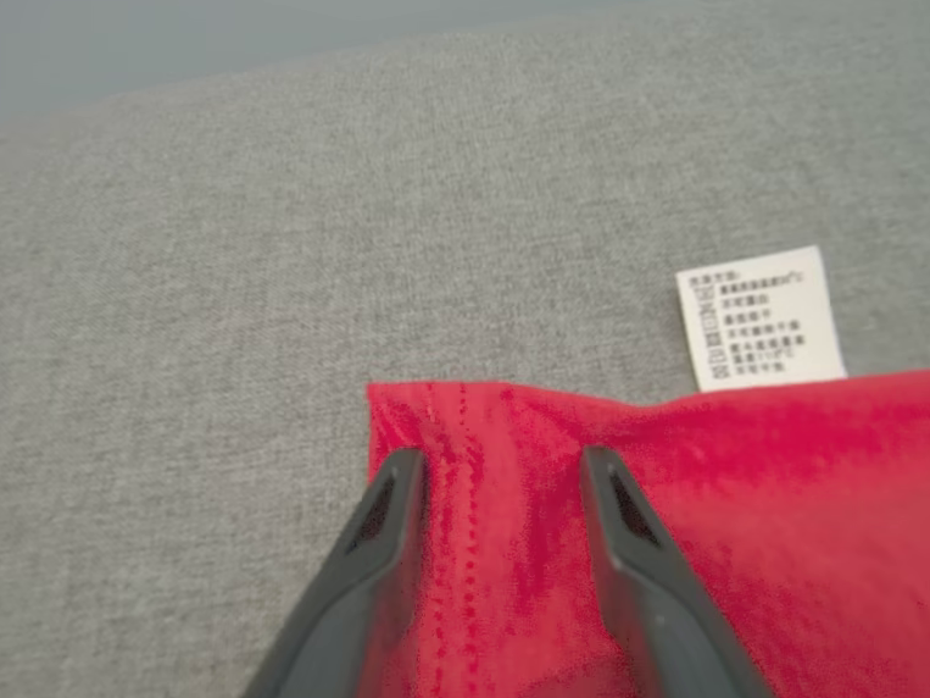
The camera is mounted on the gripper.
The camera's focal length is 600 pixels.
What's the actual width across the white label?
1.1 inches.

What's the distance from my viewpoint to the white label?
4.5 inches.

